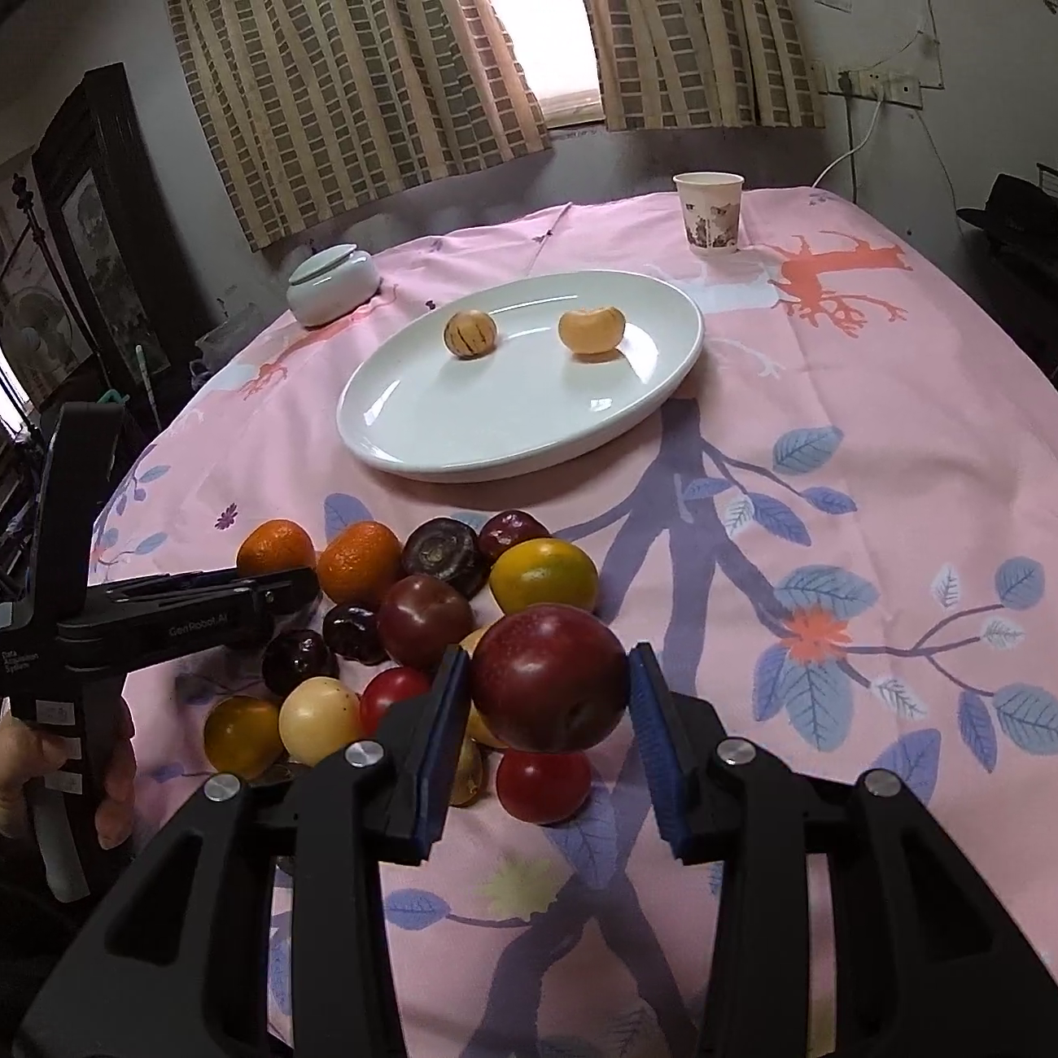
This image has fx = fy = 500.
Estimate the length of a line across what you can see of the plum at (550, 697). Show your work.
Physical size ~ 3.7 cm
Edges: (550, 603), (550, 754)
Size in the image = 754 - 603 = 151 px
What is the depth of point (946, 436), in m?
0.204
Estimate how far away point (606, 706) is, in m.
0.110
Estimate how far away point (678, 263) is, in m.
0.434
